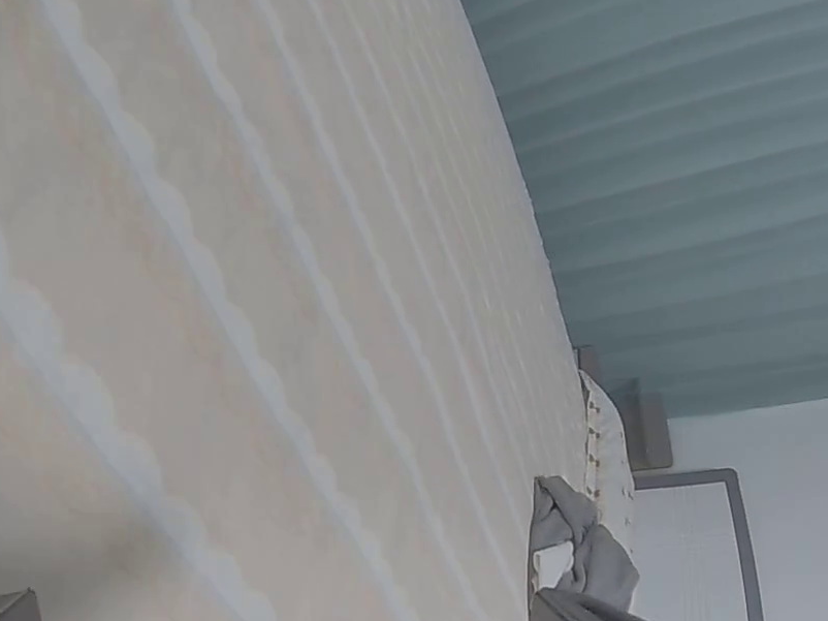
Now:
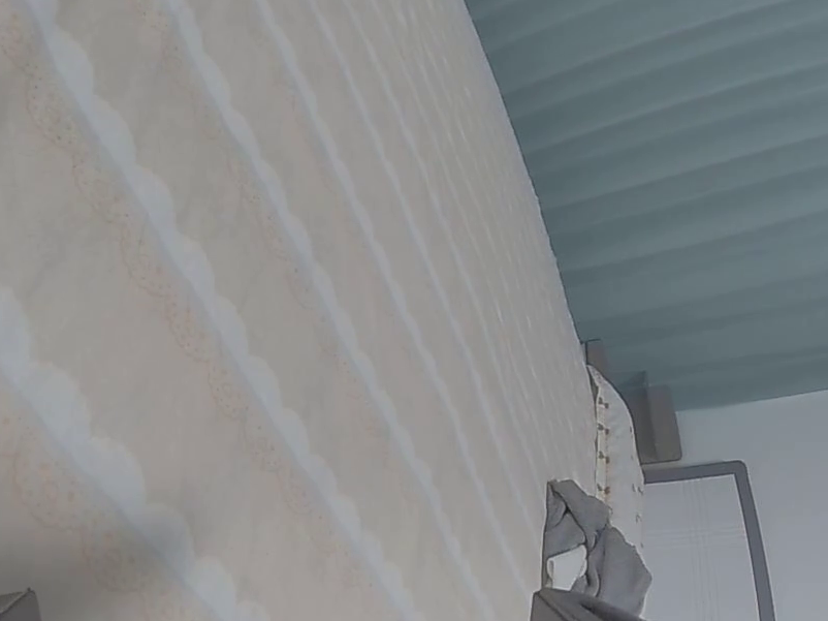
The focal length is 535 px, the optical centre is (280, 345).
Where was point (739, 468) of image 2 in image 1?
[730, 476]
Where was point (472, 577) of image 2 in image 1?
[454, 558]
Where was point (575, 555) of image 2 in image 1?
[562, 550]
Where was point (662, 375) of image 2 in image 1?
[654, 383]
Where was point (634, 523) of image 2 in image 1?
[624, 526]
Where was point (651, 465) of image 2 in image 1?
[642, 471]
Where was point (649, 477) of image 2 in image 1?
[640, 483]
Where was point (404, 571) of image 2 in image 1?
[382, 541]
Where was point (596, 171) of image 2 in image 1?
[590, 175]
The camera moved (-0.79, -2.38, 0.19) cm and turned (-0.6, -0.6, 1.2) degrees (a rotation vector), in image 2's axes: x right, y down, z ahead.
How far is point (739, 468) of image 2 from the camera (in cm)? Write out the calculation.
In image 1: (730, 476)
Lens distortion: too large to triangulate
Depth ≈ 134.1 cm
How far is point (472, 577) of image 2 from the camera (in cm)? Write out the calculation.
In image 1: (454, 558)
Lens distortion: too large to triangulate
Depth ≈ 38.6 cm
